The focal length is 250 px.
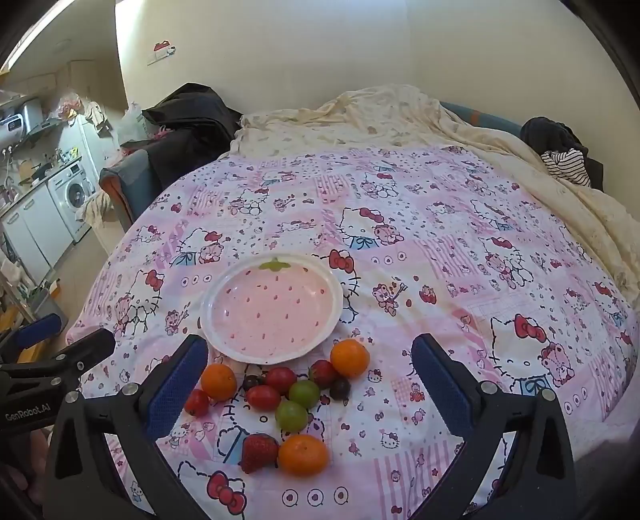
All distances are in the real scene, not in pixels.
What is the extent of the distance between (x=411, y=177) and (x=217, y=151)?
0.948 m

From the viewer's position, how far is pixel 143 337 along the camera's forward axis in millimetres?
287

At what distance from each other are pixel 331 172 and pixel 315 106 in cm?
105.8

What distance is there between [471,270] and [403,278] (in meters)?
0.118

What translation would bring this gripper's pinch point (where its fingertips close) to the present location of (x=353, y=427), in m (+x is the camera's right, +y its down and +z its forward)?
(0.042, 0.120, 0.071)

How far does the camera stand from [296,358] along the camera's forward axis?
10.96 inches

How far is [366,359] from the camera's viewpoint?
0.245m

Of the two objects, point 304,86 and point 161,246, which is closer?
point 161,246

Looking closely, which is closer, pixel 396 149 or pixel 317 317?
pixel 317 317

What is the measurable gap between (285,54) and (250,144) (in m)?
0.772

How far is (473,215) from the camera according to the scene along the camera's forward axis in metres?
0.442

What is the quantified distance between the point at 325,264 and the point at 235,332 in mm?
171

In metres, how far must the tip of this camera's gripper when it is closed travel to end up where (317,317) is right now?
0.202

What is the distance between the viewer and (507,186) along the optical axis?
547 mm

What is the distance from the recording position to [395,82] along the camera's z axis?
4.104 feet

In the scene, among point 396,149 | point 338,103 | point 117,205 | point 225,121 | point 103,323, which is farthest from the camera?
point 338,103

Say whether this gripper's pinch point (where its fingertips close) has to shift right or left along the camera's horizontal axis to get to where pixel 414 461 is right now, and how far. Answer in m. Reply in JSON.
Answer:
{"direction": "right", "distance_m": 0.093}

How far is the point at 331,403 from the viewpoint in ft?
0.754

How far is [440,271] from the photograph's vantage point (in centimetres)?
33.2

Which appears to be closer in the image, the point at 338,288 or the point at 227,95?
the point at 338,288

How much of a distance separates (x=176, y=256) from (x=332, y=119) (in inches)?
48.19

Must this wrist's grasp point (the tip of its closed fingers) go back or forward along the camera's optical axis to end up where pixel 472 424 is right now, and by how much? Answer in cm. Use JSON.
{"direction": "back", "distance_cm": 7.9}

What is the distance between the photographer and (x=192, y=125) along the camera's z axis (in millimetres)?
970

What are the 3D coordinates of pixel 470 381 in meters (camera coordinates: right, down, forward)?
(0.055, 0.040, 0.065)

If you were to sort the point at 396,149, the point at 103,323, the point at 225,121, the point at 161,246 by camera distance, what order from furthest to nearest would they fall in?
the point at 225,121, the point at 396,149, the point at 161,246, the point at 103,323

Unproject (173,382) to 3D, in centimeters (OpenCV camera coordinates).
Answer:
(-4.9, 4.2, 7.3)

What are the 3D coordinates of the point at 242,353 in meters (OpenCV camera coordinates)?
(-0.083, 0.107, 0.281)
